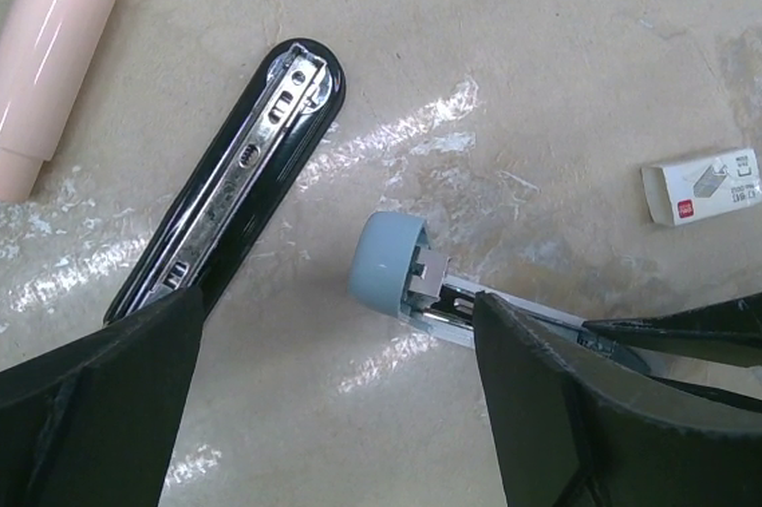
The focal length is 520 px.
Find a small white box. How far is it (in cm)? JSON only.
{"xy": [689, 191], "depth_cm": 26.0}
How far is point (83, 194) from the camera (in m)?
0.226
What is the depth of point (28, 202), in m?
0.222
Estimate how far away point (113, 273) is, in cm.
22.7
